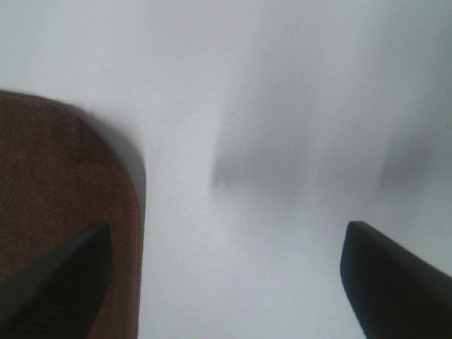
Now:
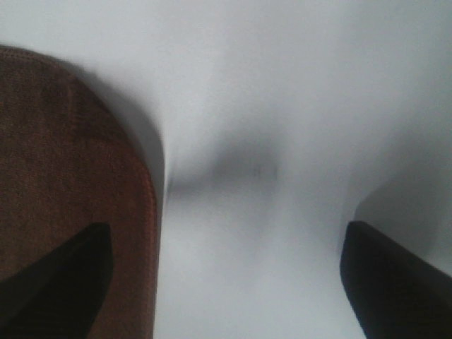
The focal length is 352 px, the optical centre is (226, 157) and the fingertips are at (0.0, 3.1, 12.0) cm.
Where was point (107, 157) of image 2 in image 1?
[101, 177]
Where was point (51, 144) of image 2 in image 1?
[57, 169]
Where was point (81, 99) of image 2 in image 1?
[82, 133]
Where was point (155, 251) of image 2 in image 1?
[138, 251]
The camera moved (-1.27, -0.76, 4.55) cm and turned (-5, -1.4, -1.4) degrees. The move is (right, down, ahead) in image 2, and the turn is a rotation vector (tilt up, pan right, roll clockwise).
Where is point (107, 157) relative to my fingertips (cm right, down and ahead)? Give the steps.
Match in image 1: (101, 177)
Lens distortion: small
With the camera's turn undone = (101, 177) rotated by (5, 1.4, 1.4) degrees = (111, 143)
Parallax in y = 143 − 157 = -14 px
Pixels from centre = 143 − 157 = -14 px
Depth = (focal length × move down − pixels from centre × move ahead) / parallax = (352 × (-0.76) − (-14) × 4.55) / (-14) = (-267.52 − (-63.7)) / (-14) = -203.82 / (-14) = 14.6 cm
Right of the camera = (x − centre x) × depth / focal length = (107 − 226) × 14.6 / 352 = -4.9 cm
Down from the camera = (y − centre y) × depth / focal length = (157 − 157) × 14.6 / 352 = 0.0 cm
From the fingertips = (right, down, depth) − fingertips = (-4.9, 0.0, 14.6) − (0.0, 3.1, 12.0) = (-4.9, -3.1, 2.6) cm
Between the fingers? no
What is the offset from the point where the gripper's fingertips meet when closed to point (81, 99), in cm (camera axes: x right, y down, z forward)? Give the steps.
Match in image 1: (82, 133)
Lens distortion: small
With the camera's turn undone = (82, 133) rotated by (5, 1.4, 1.4) degrees = (92, 99)
Parallax in x = 92 − 81 = 11 px
Pixels from centre = 92 − 226 = -134 px
Depth = (focal length × move right − pixels from centre × move ahead) / parallax = (352 × (-1.27) − (-134) × 4.55) / 11 = (-447.04 − (-609.7)) / 11 = 162.66 / 11 = 14.8 cm
Right of the camera = (x − centre x) × depth / focal length = (81 − 226) × 14.8 / 352 = -6.1 cm
Down from the camera = (y − centre y) × depth / focal length = (99 − 157) × 14.8 / 352 = -2.4 cm
From the fingertips = (right, down, depth) − fingertips = (-6.1, -2.4, 14.8) − (0.0, 3.1, 12.0) = (-6.1, -5.5, 2.8) cm
Between the fingers? no
